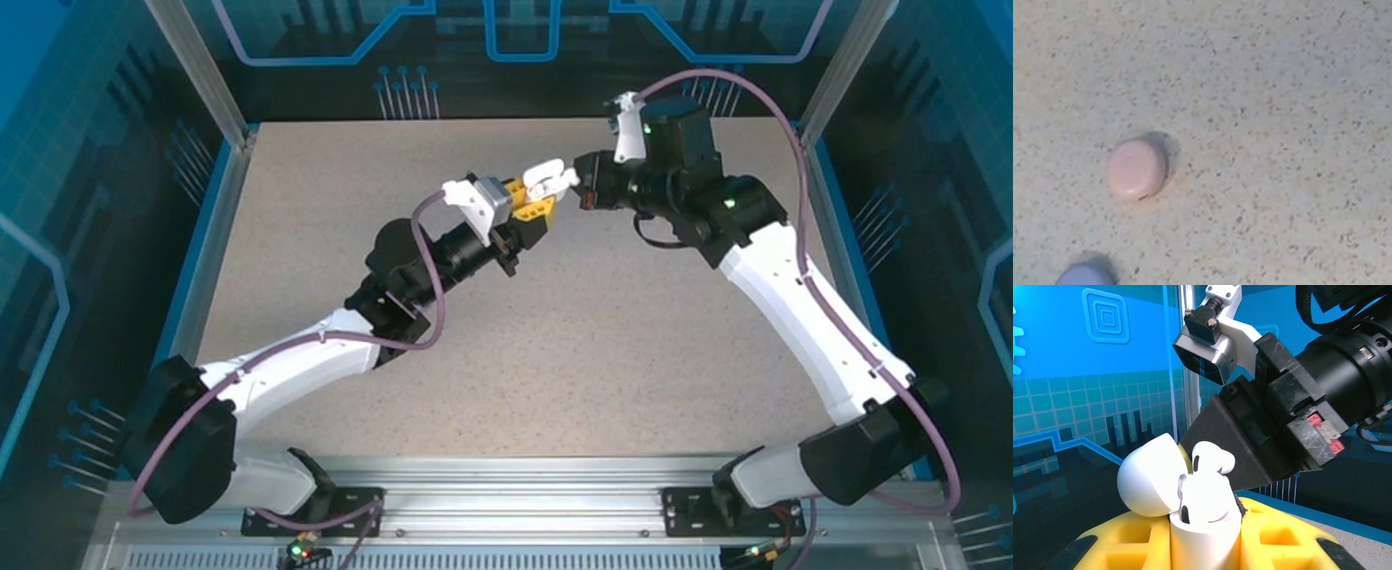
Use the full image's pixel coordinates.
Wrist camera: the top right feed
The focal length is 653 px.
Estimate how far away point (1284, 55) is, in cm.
49.6
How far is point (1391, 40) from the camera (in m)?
0.460
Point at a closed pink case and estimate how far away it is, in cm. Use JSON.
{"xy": [1139, 170], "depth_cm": 48.9}
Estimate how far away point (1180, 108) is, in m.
0.522
